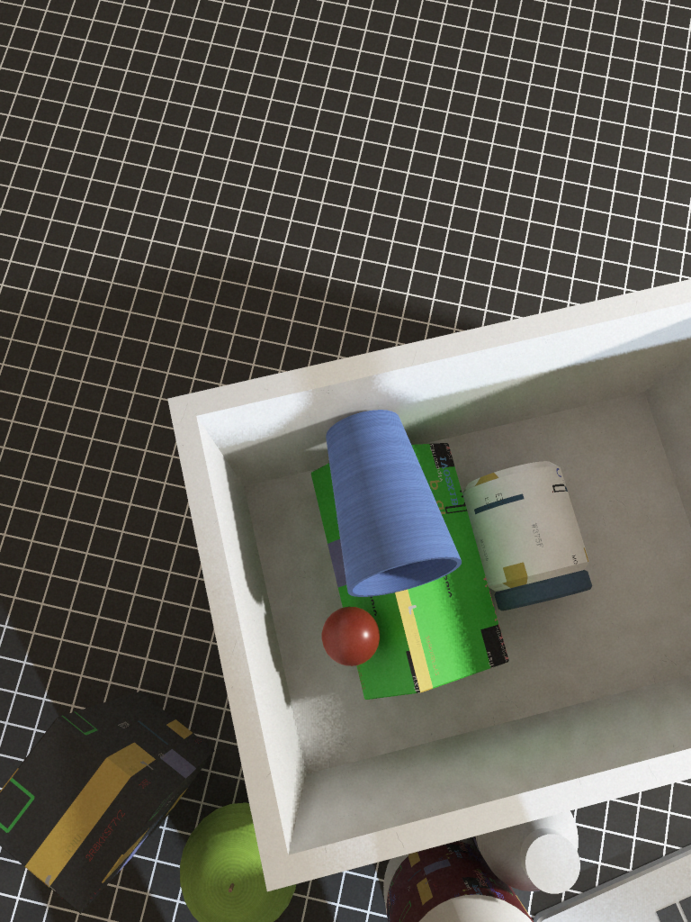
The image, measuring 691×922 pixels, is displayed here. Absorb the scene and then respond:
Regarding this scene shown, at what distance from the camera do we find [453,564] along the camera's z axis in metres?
0.487

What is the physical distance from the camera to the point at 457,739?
58.0 cm

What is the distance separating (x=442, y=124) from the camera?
0.718 meters

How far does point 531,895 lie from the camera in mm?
578

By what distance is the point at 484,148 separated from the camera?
713 millimetres

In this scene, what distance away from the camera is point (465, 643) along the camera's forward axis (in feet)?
1.787

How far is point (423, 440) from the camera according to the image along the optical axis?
637 mm

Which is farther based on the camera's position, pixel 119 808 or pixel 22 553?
pixel 22 553

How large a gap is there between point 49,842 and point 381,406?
31.7cm

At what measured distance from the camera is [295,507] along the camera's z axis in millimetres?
637

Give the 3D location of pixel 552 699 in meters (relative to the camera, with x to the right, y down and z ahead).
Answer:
(0.164, 0.188, 0.606)

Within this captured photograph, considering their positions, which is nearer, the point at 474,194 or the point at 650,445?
the point at 650,445

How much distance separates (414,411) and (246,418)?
0.442ft

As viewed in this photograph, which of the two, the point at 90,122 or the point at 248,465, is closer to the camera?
the point at 248,465

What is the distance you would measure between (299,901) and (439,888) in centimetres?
16.7

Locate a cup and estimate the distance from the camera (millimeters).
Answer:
(385, 508), 462 millimeters

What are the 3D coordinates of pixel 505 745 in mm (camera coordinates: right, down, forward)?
(108, 191, 516)

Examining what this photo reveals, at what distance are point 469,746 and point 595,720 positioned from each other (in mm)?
88

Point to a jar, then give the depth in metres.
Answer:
[527,535], 0.556 metres
